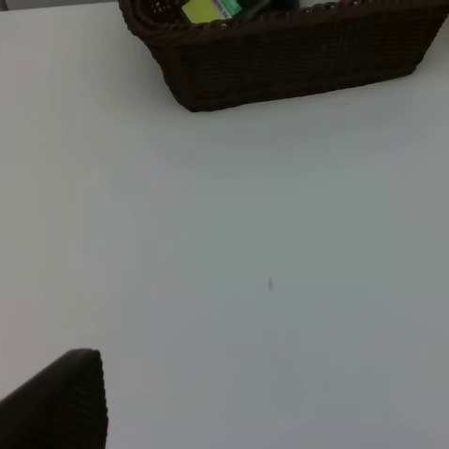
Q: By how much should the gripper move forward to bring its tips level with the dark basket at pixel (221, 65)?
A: 391 mm
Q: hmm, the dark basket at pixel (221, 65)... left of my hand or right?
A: left
